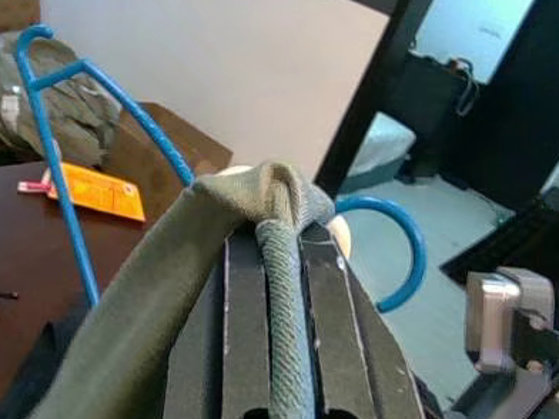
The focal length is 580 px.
### If I'm looking through this camera, how far away is the spot at 280,398?
In camera coordinates, the spot at 280,398 has a depth of 6.7 centimetres.

### Guess how far the spot at 267,188 is from the lens.
Seen from the camera, the spot at 267,188 lies at a depth of 9.7 centimetres.

### does the camera sit more than 2.8 centimetres from the spot at 238,392
Return a boolean.
True

### Which is the more distant of the spot at 201,338 and the spot at 149,304?
Comparing the spot at 201,338 with the spot at 149,304, the object at greater depth is the spot at 149,304.

### For this image, is the spot at 196,281 less than 14 centimetres away from the camera? Return a boolean.
True

### Estimate the distance from the camera to the spot at 288,386.
In camera coordinates, the spot at 288,386 has a depth of 6.8 centimetres.

